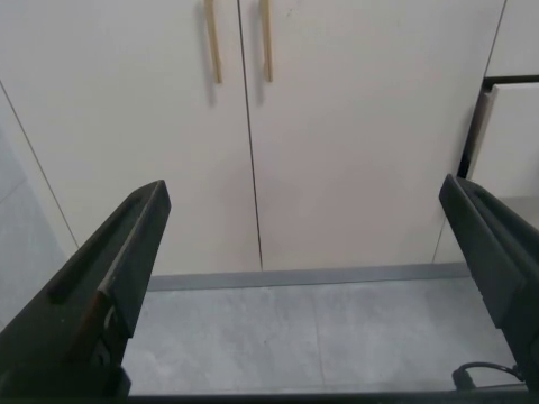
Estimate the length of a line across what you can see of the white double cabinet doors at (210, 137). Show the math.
True size ~ 77.6 cm
Edge pixels: (27, 137), (464, 137)
Size in the image = 464 - 27 = 437 px
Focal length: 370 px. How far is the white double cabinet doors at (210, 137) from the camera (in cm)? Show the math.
Depth = focal length * true size / size in the image = 370 * 77.6 / 437 = 65.7 cm
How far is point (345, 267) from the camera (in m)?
0.87
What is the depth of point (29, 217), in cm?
66.7
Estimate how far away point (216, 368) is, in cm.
80.5
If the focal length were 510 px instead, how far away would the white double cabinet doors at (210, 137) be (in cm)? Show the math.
Depth = focal length * true size / size in the image = 510 * 77.6 / 437 = 90.6 cm
